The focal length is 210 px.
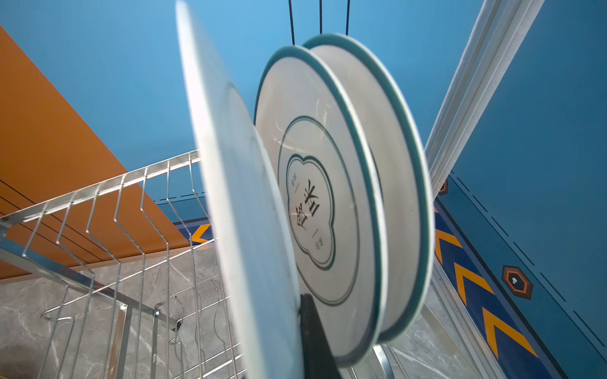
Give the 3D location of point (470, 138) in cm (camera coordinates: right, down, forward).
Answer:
(30.2, -7.7, 37.0)

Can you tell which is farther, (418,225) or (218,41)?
(218,41)

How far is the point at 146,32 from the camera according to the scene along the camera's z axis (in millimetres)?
253

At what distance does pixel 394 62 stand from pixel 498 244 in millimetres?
323

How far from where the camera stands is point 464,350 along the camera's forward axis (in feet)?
1.191

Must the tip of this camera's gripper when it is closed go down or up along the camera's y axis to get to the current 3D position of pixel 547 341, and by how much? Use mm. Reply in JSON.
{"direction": "down", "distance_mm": 153}

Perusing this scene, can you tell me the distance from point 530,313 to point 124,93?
657mm

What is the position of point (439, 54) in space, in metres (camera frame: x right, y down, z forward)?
(0.213, -0.182, 0.317)

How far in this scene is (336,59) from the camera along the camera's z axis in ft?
0.335

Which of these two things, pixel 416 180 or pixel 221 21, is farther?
pixel 221 21

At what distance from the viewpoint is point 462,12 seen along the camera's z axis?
282 millimetres

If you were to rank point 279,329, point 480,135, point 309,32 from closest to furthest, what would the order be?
point 279,329 → point 309,32 → point 480,135

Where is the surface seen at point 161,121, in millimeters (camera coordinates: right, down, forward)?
(-210, -93, 330)

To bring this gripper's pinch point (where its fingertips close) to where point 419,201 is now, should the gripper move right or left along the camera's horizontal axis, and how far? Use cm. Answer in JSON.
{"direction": "right", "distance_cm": 4.3}

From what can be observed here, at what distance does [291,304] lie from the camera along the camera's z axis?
0.276ft

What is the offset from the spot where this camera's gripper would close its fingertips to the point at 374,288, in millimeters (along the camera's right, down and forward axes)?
(29, -14, -15)

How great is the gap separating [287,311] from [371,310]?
0.033 m

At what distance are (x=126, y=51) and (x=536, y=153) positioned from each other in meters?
0.536

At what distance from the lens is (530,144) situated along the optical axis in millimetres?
281

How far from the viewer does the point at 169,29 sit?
0.254 metres

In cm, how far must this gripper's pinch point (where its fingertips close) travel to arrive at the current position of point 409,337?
40.4

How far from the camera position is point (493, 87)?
12.25 inches

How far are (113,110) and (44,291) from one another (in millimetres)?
511

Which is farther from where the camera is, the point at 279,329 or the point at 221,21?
the point at 221,21

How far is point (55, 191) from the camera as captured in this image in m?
0.397

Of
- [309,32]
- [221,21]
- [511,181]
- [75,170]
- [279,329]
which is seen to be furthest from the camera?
[75,170]

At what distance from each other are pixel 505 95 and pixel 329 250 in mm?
363
